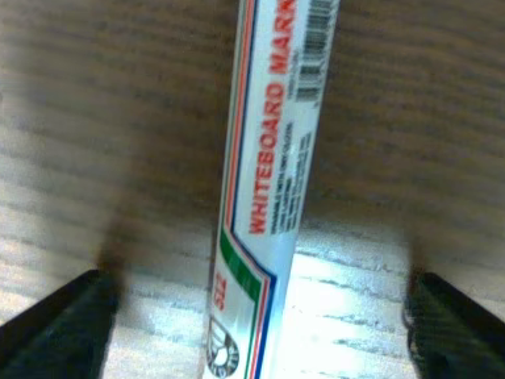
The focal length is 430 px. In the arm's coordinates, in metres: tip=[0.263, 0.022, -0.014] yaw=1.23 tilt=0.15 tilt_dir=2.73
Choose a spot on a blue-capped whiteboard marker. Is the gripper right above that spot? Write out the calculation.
Blue-capped whiteboard marker: pixel (276, 142)
Where the gripper would land: (255, 293)
Offset right in the image ≈ 0.003 m
Offset up in the image ≈ 0.040 m
Image right, in the arm's axes = (cos(yaw), sin(yaw)) = (cos(1.23), sin(1.23)) = (0.334, 0.942)
Image up, in the arm's axes = (-sin(yaw), cos(yaw)) = (-0.942, 0.334)
Move = offset right × image right + offset up × image up = 0.003 × (0.334, 0.942) + 0.040 × (-0.942, 0.334) = (-0.037, 0.016) m
New position = tip + move = (0.263, 0.022) + (-0.037, 0.016) = (0.226, 0.038) m
Length of the move = √((-0.037)² + 0.016²) = 0.040 m
Lined up (within 0.02 m)? 0.040 ≥ 0.02, so no
